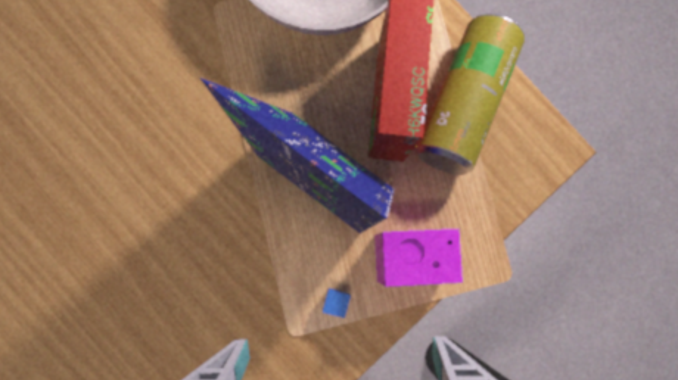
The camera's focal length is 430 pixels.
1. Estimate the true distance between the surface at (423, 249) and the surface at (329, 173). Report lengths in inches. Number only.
5.6
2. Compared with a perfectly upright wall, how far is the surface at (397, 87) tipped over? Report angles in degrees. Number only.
90
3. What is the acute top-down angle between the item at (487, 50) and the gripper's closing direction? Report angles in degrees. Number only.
66
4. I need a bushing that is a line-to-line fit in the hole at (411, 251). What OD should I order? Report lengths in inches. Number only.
0.8
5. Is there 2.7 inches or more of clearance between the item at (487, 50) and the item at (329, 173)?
No
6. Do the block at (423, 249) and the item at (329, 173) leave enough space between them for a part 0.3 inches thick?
Yes
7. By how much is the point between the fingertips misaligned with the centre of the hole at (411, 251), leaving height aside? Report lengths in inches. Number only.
2.8
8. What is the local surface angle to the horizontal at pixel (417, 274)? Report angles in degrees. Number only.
0
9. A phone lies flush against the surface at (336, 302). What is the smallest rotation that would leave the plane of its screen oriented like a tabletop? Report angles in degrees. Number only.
1
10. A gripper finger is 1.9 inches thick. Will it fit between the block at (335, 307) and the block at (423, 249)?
No
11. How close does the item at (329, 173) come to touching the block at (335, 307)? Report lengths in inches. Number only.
2.1
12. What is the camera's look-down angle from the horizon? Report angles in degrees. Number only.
82
